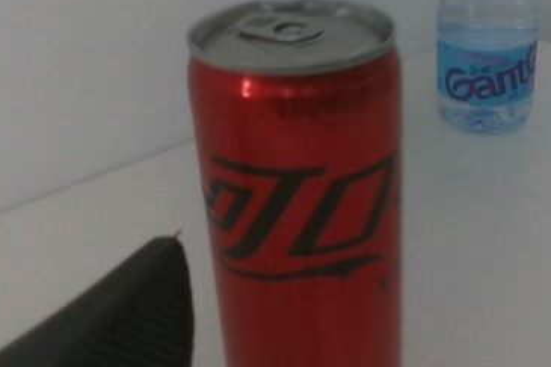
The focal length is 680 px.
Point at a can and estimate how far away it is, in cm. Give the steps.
Location: (298, 198)
Endpoints: (203, 188), (399, 188)
Span in the image = 399 - 203 = 196 px
Actual span ≈ 5.6 cm
Depth = focal length × actual span / span in the image = 680 × 5.6 / 196 = 19.4 cm
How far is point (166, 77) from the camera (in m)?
0.44
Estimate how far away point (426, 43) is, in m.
0.61
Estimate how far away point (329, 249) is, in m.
0.19
